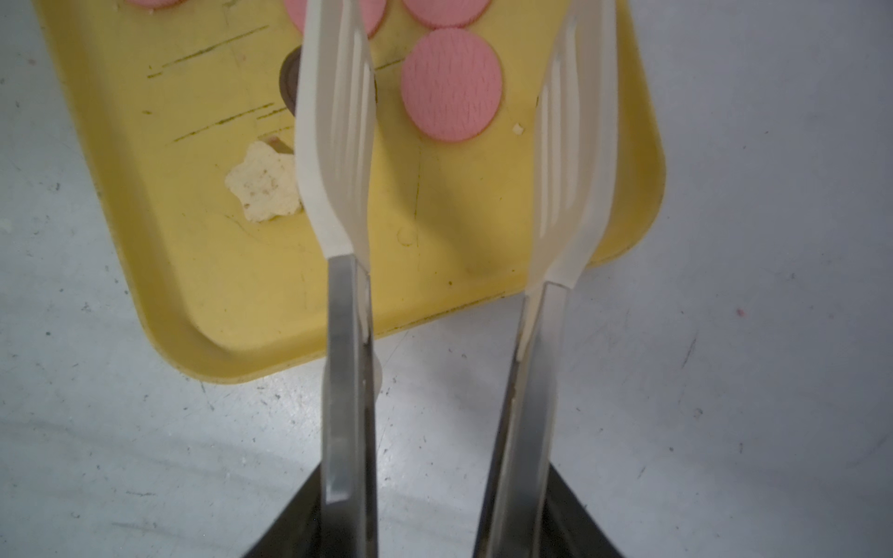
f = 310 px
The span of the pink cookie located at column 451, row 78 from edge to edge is 43 mm.
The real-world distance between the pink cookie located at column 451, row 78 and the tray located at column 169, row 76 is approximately 116 mm.
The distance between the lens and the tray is 128 mm.
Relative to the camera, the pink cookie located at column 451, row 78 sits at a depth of 131 mm.
